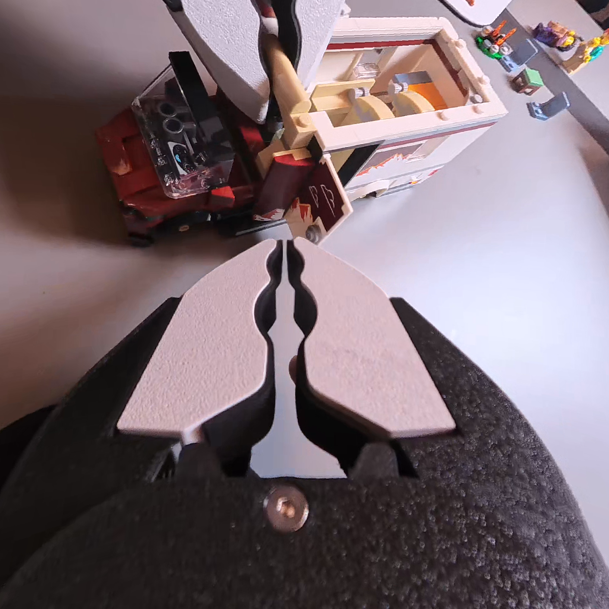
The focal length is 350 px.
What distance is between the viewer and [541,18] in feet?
1.18

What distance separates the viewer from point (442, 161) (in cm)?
19.4

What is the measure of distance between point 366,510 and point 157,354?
52mm

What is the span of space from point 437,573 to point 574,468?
8.84 inches

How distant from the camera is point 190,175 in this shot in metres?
0.13

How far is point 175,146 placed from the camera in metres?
0.13

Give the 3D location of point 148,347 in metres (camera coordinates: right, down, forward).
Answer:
(-0.036, 0.009, 0.080)

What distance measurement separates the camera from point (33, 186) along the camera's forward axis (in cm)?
14.6

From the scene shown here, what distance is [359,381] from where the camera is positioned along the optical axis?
0.08 metres

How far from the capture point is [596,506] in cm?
21.7

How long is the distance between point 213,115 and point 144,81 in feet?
0.29

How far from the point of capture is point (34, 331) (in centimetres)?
13.7

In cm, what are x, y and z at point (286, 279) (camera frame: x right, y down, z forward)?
(-1.0, -1.4, 18.0)

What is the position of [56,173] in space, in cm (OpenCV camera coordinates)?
(-11.7, -6.2, 15.1)

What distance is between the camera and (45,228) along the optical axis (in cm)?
14.5

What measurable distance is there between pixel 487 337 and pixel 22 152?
266 millimetres

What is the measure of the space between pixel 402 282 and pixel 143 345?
0.526 feet

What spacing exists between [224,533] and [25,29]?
9.74 inches
